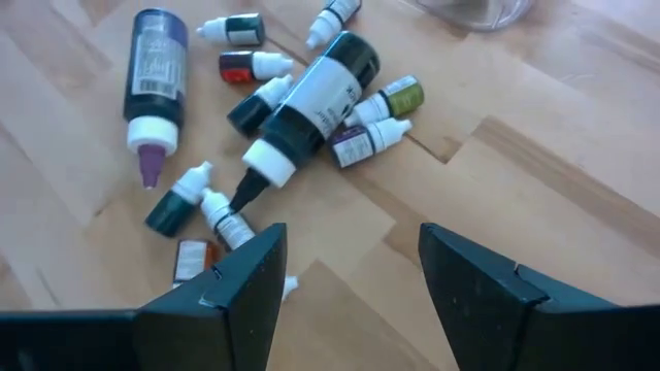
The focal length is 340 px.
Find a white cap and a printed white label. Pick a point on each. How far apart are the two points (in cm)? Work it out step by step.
White cap: pixel (264, 159), depth ≈ 17.6 cm
Printed white label: pixel (354, 149), depth ≈ 18.5 cm
Gap across the image ≈ 4.8 cm
Depth gap = 18.5 − 17.6 = 0.9 cm
Distance = √(gap across the image² + depth gap²) = √(4.8² + 0.9²) = 4.9 cm
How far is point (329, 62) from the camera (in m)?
0.186
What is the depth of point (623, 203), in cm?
17.4
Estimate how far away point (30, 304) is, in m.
0.196
